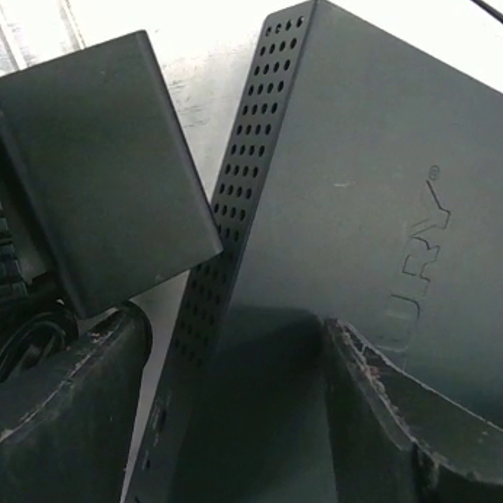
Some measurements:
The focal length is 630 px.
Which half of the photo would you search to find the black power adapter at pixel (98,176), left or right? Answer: left
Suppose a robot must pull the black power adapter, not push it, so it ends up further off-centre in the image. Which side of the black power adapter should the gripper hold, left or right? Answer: left
